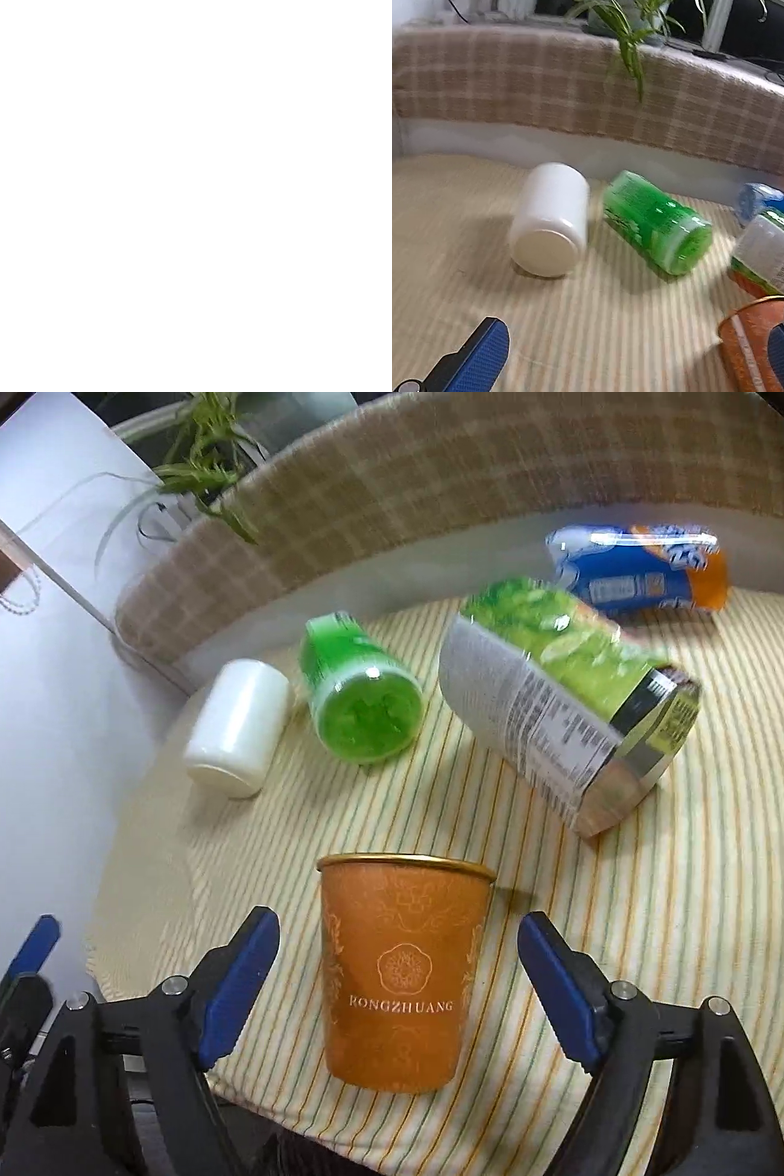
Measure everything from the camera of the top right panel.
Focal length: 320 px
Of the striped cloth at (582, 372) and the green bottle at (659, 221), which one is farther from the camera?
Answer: My answer is the green bottle.
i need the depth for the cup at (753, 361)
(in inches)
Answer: Maybe 8.8 in.
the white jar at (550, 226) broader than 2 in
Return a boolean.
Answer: true
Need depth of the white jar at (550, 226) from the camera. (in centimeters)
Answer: About 25.5 cm.
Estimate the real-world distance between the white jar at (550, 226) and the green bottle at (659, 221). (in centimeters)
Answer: Estimated: 10.6 cm.
